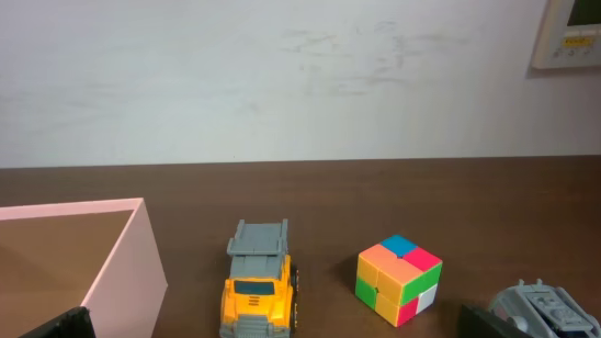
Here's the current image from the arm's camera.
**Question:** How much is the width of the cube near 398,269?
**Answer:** Looks like 7.7 cm.

